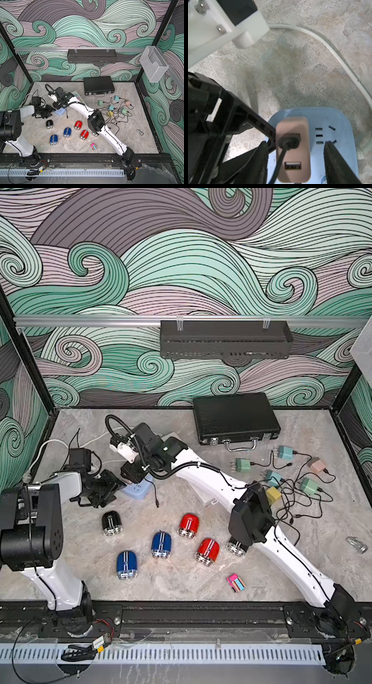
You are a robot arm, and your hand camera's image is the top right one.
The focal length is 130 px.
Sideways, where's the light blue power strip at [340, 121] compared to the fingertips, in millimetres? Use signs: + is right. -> 50
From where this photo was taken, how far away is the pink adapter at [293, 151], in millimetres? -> 93
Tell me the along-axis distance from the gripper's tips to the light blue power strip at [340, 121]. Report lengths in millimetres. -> 41
